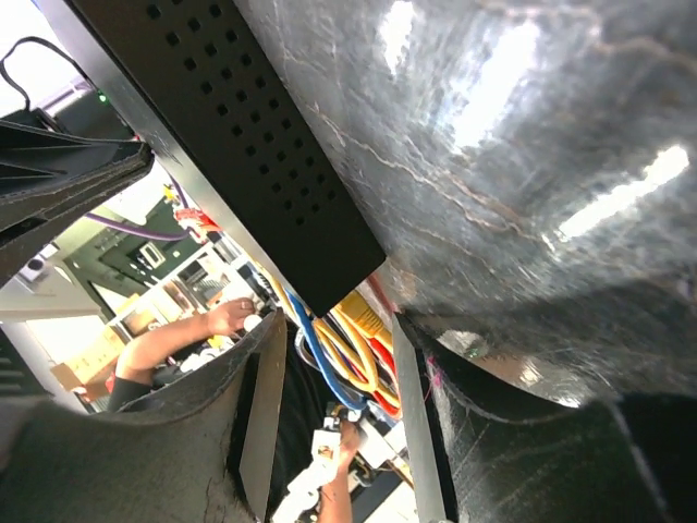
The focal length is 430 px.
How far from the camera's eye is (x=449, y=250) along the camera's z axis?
0.273 feet

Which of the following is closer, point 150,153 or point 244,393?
point 244,393

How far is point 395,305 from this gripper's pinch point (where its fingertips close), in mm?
20

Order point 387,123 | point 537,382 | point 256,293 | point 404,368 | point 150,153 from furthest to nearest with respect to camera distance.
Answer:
point 256,293, point 150,153, point 404,368, point 537,382, point 387,123

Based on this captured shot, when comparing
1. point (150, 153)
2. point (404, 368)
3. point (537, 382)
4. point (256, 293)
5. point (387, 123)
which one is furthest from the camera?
point (256, 293)

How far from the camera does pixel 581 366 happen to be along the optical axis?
0.240ft

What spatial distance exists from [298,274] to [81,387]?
3634 millimetres

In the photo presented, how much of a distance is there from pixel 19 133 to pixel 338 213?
0.180 m

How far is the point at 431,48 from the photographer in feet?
0.161

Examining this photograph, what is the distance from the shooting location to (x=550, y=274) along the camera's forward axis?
0.061 m

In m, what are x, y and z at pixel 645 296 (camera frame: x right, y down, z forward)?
(0.035, 0.004, 0.049)

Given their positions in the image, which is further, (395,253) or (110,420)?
(395,253)

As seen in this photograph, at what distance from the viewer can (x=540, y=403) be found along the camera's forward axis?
0.234ft

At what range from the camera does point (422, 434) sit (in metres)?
0.102

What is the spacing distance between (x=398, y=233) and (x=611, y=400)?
0.053 meters

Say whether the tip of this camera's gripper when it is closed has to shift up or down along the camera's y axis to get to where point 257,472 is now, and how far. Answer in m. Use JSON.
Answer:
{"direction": "down", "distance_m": 0.028}

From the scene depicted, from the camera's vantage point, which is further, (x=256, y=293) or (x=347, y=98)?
(x=256, y=293)

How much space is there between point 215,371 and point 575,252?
0.245ft

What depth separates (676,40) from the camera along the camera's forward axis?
0.030m

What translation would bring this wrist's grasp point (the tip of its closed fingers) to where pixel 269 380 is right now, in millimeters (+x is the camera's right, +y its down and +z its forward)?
(-19, 11, -36)

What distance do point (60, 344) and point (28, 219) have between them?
3.593 meters

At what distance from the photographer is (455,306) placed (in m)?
0.102

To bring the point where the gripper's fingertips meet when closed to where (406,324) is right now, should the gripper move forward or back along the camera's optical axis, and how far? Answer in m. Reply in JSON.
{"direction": "back", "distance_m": 0.019}

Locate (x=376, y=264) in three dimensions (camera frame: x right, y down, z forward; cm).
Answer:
(0.8, 0.0, 11.6)

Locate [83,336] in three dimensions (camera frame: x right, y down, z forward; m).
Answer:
(-1.969, 0.550, 3.160)

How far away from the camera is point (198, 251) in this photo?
362.7 centimetres

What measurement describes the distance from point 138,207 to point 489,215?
3.203ft
